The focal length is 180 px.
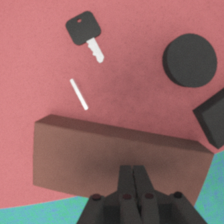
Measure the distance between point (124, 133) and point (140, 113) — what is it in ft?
0.096

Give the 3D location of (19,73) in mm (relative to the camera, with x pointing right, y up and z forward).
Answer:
(-93, 39, 165)

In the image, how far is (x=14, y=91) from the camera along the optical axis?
16.8 cm

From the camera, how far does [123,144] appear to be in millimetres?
133

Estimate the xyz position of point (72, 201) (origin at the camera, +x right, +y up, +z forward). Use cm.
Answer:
(-4.6, -10.1, 18.7)

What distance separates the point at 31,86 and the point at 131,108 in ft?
0.326

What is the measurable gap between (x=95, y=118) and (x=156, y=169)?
0.072 meters

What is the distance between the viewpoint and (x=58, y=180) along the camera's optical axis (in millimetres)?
139

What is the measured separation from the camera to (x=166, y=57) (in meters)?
0.142

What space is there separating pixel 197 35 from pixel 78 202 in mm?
208

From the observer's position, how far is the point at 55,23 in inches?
6.17

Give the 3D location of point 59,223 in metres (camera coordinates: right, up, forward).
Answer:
(-0.067, -0.137, 0.194)

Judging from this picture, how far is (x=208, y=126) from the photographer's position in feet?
0.478

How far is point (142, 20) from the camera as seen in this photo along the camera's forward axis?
15.4 cm

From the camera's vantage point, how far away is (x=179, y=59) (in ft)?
0.462

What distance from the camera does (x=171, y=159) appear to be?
0.439ft
